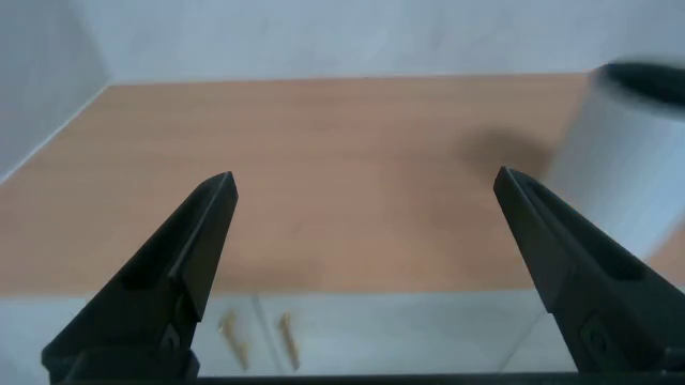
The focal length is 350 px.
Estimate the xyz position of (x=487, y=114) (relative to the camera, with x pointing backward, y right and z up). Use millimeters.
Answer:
(-744, 310, 173)

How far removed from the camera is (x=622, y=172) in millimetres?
377

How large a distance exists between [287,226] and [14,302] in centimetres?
36.4

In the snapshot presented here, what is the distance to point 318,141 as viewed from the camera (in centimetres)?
66.2

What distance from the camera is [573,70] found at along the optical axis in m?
0.895

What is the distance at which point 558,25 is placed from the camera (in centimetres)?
81.5

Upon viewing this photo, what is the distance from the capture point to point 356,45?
836 mm

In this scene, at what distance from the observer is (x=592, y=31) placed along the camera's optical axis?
82.9 centimetres

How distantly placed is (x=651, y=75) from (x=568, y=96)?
0.435m

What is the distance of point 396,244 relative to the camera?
0.479 meters

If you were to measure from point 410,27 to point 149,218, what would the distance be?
687 mm

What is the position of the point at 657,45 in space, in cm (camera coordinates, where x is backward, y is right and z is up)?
(-86.5, 79.3, 37.8)

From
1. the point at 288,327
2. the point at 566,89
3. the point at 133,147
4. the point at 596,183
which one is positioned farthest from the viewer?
the point at 566,89

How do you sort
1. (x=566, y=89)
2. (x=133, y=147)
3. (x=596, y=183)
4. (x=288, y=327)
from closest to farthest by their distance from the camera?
(x=596, y=183)
(x=288, y=327)
(x=133, y=147)
(x=566, y=89)

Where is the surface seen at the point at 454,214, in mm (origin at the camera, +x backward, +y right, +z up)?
(-522, 167, -29)

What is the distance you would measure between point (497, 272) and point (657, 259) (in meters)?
0.227

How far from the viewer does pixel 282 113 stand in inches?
29.16

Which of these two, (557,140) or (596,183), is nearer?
(596,183)

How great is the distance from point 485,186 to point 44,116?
0.850 m

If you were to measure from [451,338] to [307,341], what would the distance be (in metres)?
0.242

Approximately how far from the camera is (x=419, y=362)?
67.1 cm

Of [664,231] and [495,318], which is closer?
[664,231]
